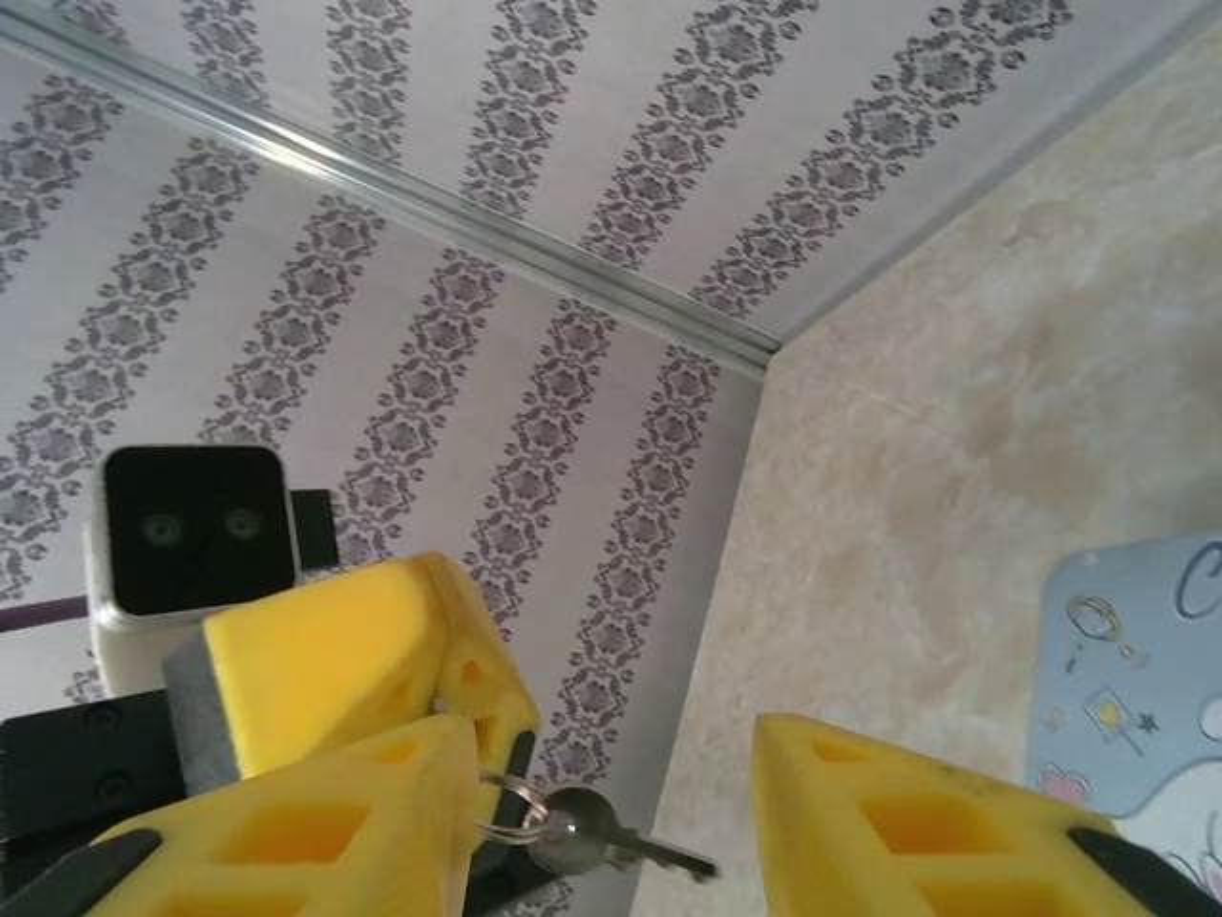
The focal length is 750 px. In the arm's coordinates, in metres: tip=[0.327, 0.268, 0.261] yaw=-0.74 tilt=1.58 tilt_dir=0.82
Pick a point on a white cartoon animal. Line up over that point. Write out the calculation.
White cartoon animal: pixel (1177, 822)
Where the gripper would land: right of the picture
Offset right in the picture ≈ -0.026 m
Offset up in the picture ≈ 0.067 m
Picture right, in the arm's axes = (cos(yaw), sin(yaw)) = (cos(-0.74), sin(-0.74)) = (0.738, -0.674)
Picture up, in the arm's axes = (-sin(yaw), cos(yaw)) = (0.674, 0.738)
Move = offset right × picture right + offset up × picture up = -0.026 × (0.738, -0.674) + 0.067 × (0.674, 0.738) = (0.026, 0.067) m
Target = tip + move = (0.327, 0.268) + (0.026, 0.067) = (0.353, 0.335) m
Length of the move = √(0.026² + 0.067²) = 0.072 m
Lined up before moving (within 0.02 m)? 0.072 ≥ 0.02, so no
